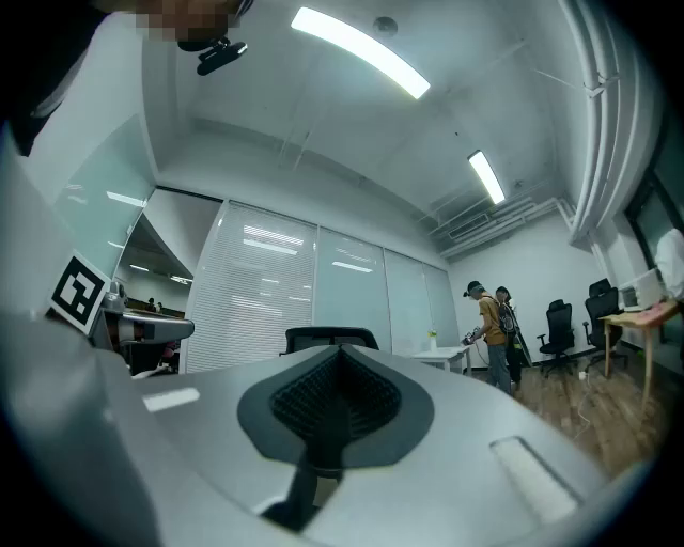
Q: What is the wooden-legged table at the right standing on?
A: The wooden floor
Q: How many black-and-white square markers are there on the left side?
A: One
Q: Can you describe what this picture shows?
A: A fisheye view of a white-walled office with glass partitions, black office chairs, tables and people standing in the background, with a dark gripper over a pale surface in front.
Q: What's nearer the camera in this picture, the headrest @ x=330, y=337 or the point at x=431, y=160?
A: headrest @ x=330, y=337
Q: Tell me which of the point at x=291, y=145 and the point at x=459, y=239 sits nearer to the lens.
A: point at x=291, y=145
